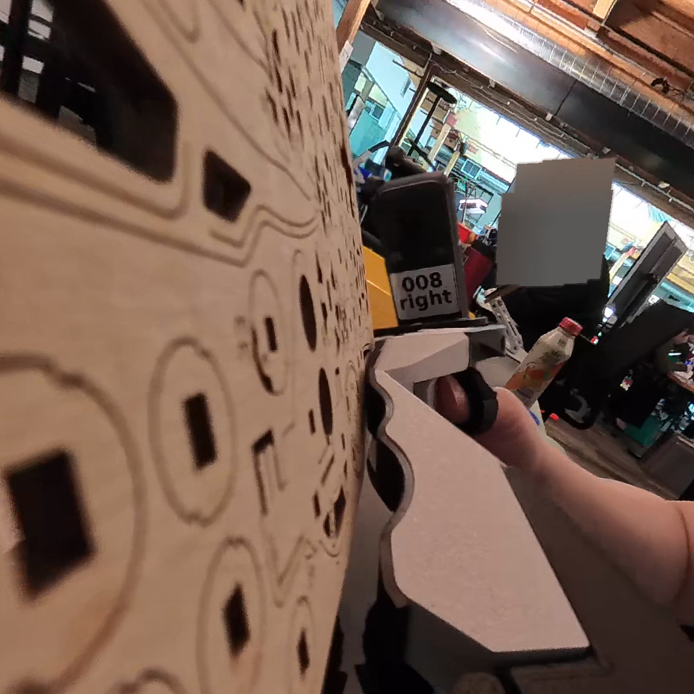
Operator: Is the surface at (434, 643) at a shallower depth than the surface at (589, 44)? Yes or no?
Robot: yes
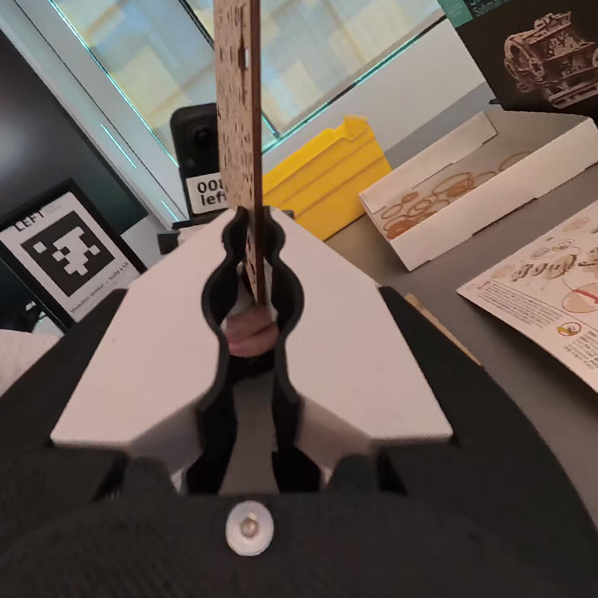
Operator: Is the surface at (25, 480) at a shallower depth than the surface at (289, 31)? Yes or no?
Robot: yes
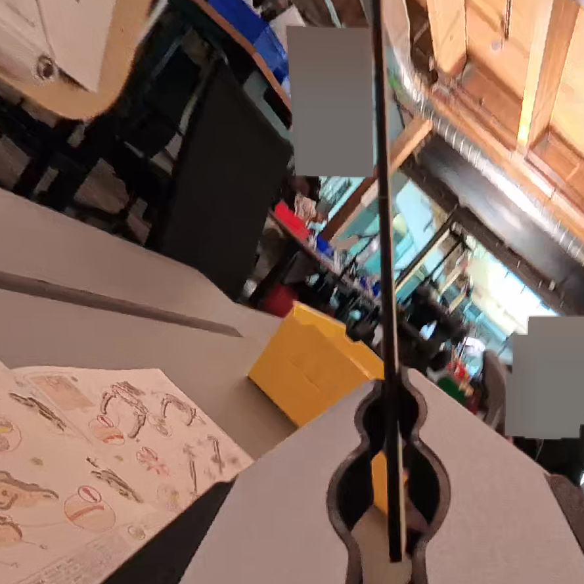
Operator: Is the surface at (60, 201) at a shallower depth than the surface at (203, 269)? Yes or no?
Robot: no
